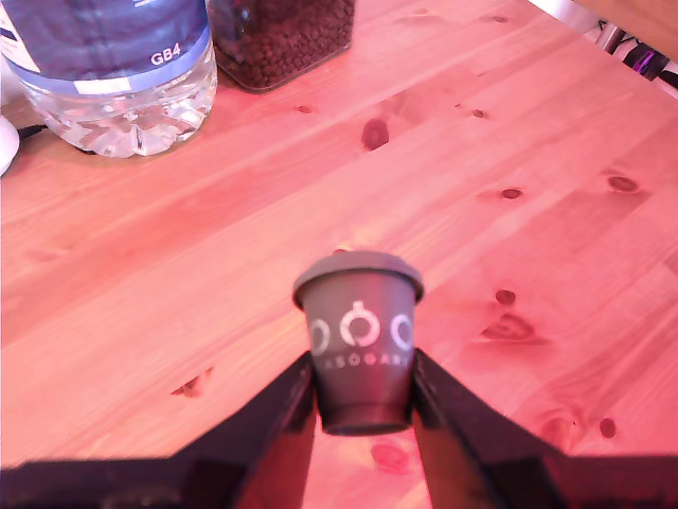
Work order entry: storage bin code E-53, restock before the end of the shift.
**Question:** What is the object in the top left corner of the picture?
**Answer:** A clear plastic bottle

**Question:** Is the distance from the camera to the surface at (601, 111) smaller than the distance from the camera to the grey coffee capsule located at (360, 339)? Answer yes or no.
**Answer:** no

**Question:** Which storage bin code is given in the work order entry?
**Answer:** E-53

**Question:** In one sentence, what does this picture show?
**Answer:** A gripper holds a small grey-brown capsule over a knotty wooden surface, with a plastic bottle and a container of brown pellets behind it.

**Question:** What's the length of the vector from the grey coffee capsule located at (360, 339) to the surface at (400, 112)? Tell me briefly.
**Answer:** It comes to 15.4 inches.

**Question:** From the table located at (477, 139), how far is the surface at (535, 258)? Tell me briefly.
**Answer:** About 5.2 inches apart.

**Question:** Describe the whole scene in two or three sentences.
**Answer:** A dark gripper holds a small grey-brown, cup-shaped capsule with pale ring logos above a wooden surface with visible knots. At the top left are the lower part of a clear plastic bottle with a blue label and a transparent container of small brown pellets. Reddish-pink light tints much of the wood.

